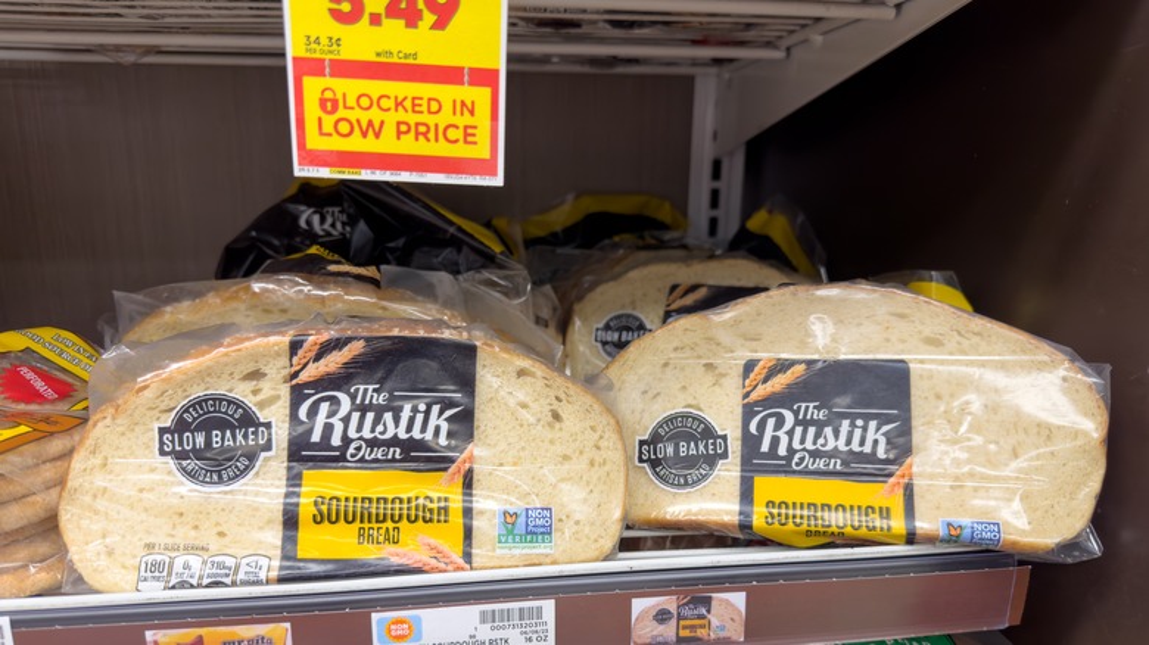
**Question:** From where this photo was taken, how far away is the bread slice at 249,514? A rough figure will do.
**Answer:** The camera sees the bread slice at 249,514 at a depth of 321 millimetres.

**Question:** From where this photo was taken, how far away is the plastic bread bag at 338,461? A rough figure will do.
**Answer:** The camera sees the plastic bread bag at 338,461 at a depth of 326 millimetres.

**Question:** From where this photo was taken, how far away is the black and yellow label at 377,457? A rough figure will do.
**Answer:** The camera sees the black and yellow label at 377,457 at a depth of 327 millimetres.

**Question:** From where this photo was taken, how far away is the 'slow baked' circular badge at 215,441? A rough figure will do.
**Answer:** The camera sees the 'slow baked' circular badge at 215,441 at a depth of 321 millimetres.

